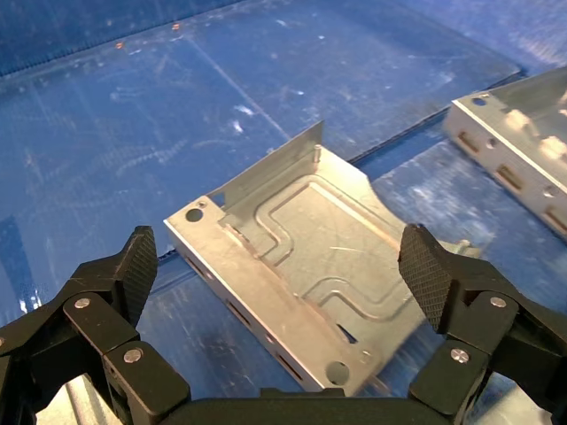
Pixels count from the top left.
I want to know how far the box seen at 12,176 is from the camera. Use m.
Roughly 0.242 m.
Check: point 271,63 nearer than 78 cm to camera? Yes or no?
Yes
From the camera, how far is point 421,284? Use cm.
Estimated at 14.0 cm.
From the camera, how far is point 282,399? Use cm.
I'd say 7.0 cm.
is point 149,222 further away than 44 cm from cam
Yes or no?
No
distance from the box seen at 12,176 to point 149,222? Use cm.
It comes to 10.9 cm.
